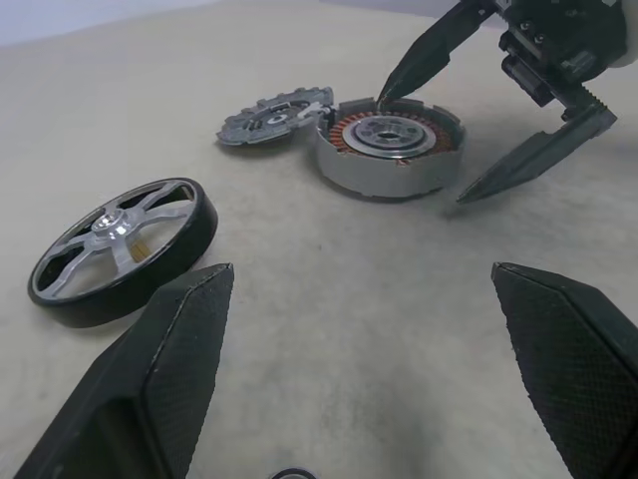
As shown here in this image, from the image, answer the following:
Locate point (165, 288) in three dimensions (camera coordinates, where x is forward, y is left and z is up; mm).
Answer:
(77, 30, -9)

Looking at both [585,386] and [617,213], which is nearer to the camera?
[585,386]

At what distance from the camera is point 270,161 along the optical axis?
0.26m

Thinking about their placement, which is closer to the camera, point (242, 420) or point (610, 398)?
point (610, 398)

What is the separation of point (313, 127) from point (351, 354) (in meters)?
0.19

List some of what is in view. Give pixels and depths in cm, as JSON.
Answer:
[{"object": "motor housing", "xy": [390, 146], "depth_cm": 22.2}, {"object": "lid", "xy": [275, 113], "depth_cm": 27.6}]

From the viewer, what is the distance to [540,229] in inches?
7.83

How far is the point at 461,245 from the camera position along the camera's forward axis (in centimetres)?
19.1

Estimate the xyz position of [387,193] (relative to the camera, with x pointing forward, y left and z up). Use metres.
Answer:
(0.216, -0.037, 0.027)

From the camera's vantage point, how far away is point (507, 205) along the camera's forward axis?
0.21 meters

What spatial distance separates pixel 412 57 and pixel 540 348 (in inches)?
7.71

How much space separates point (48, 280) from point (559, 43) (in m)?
0.24

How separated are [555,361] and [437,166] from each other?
15.4 centimetres

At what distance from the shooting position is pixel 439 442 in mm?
122

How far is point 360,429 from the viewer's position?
0.13m

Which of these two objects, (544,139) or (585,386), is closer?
(585,386)

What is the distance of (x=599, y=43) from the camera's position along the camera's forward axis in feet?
0.55

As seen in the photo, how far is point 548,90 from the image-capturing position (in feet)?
0.62
